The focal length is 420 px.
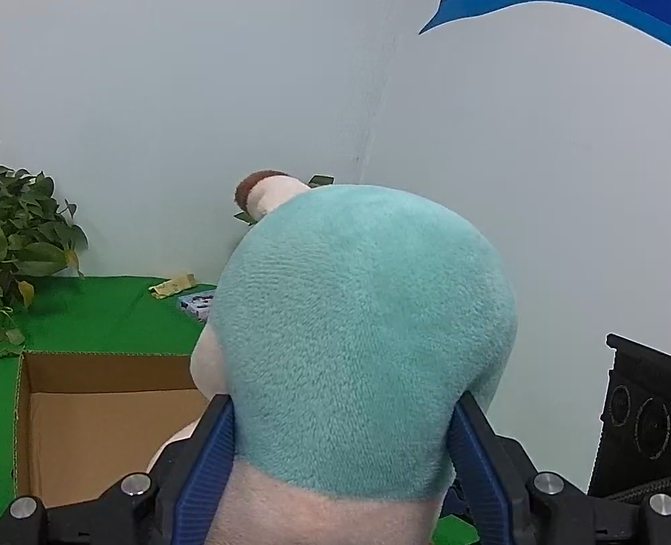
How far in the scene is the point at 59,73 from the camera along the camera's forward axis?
2.913 ft

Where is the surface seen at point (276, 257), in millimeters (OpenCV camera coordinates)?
(-16, -4, 109)

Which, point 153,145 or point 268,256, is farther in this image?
point 153,145

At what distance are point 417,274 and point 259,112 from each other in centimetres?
123.3

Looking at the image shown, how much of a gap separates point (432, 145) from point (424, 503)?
46.83 inches

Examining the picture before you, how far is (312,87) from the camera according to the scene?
4.087ft

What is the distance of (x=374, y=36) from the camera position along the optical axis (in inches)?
49.63

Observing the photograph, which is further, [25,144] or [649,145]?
[25,144]

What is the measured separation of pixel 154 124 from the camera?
1.079 meters

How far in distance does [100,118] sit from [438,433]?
1.238 metres

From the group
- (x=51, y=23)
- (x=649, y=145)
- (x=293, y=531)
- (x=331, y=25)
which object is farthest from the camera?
(x=331, y=25)

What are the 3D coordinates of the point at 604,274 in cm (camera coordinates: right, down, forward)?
(56.3, -0.1, 74.1)

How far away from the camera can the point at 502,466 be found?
0.079 m

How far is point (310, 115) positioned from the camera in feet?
4.193

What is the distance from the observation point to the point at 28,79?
84.5cm

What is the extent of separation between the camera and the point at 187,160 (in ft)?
3.825

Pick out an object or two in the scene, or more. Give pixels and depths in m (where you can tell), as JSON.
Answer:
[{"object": "large open cardboard box", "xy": [61, 434], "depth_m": 0.443}, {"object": "small brown-tipped nub", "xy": [267, 187]}, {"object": "plush toy", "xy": [358, 346], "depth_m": 0.101}]

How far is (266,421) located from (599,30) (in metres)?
1.100
